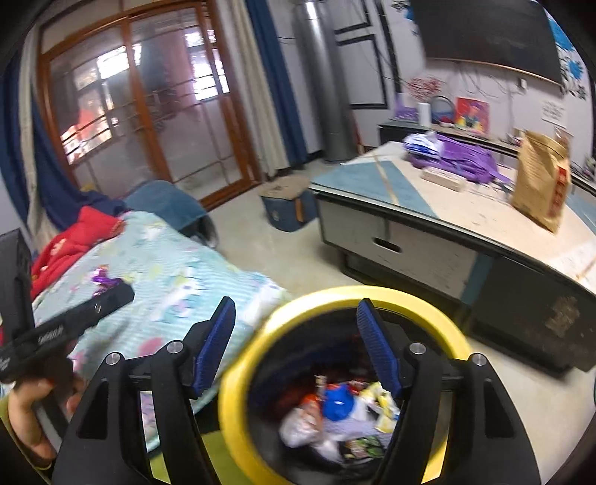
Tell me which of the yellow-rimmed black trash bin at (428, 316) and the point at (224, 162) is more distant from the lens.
The point at (224, 162)
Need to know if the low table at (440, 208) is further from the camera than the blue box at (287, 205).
No
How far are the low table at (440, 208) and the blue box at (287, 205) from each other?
86.6 cm
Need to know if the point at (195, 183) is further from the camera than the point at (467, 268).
Yes
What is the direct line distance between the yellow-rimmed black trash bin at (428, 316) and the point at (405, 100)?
206.7 cm
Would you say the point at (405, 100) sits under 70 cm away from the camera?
No
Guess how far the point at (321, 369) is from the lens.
35.5 cm
